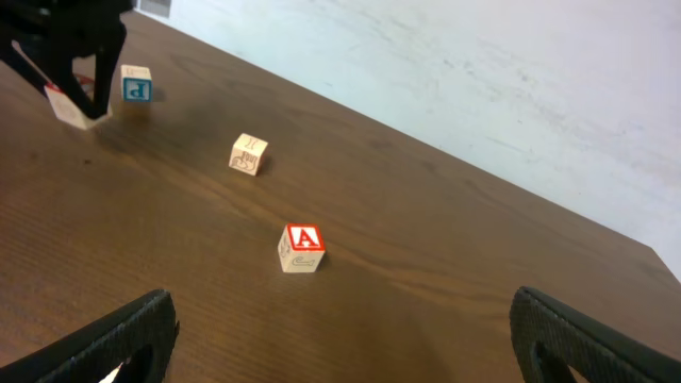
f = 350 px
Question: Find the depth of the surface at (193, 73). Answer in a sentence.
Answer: I'd estimate 19.7 in.

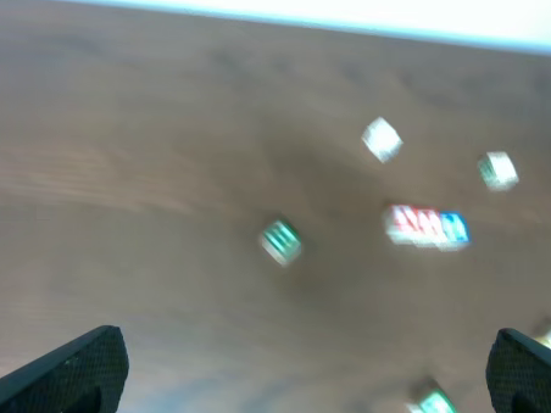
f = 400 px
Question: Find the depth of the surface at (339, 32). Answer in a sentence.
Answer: I'd estimate 25.2 in.

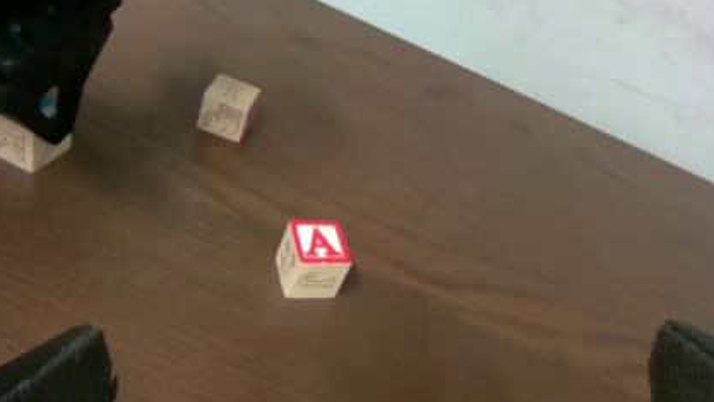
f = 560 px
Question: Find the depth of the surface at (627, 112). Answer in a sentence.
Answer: I'd estimate 23.9 in.

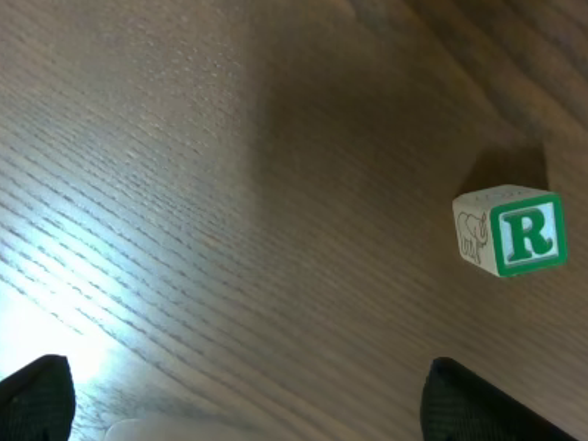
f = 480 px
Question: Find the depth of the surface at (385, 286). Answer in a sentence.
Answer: I'd estimate 8.9 in.

